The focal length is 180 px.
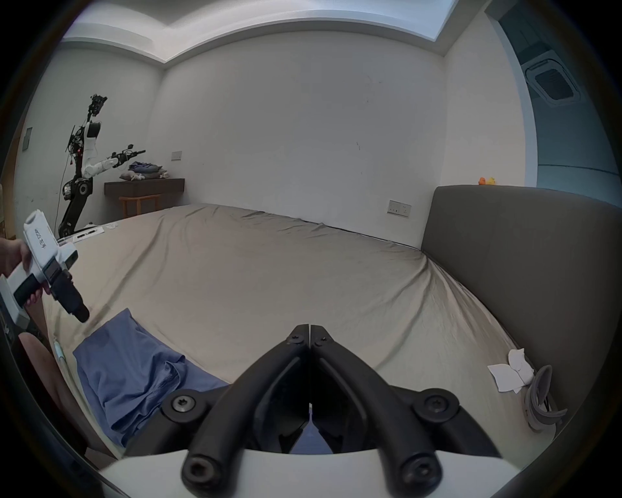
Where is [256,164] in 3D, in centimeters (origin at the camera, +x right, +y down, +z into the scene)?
(-44.3, -68.3, 134.9)

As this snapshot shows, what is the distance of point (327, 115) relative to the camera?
1.140m

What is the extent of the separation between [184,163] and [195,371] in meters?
1.979

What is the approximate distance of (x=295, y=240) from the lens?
919mm

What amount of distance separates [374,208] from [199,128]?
1786mm

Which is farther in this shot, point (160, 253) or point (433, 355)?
point (160, 253)

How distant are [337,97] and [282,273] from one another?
1356 mm

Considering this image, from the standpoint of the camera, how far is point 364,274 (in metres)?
0.663

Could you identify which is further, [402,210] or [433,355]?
[402,210]

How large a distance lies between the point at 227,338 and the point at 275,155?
4.449 feet

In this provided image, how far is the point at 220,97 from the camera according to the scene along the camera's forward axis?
119.1 centimetres

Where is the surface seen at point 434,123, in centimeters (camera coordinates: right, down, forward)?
(95.2, -97.5, 98.7)

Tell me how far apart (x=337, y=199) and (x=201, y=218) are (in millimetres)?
955

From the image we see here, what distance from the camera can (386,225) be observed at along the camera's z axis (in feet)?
4.306

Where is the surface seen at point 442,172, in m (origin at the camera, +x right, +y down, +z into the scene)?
(1.000, -0.582, 1.086)

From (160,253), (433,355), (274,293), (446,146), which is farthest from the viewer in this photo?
(446,146)

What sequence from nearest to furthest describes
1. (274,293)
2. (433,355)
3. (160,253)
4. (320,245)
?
1. (433,355)
2. (274,293)
3. (160,253)
4. (320,245)

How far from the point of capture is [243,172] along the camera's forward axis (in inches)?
54.56

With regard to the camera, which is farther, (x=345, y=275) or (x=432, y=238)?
(x=432, y=238)

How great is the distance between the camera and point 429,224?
3.792 feet

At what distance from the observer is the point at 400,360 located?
296 mm

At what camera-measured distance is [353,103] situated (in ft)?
3.524

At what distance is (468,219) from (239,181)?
162.8 cm
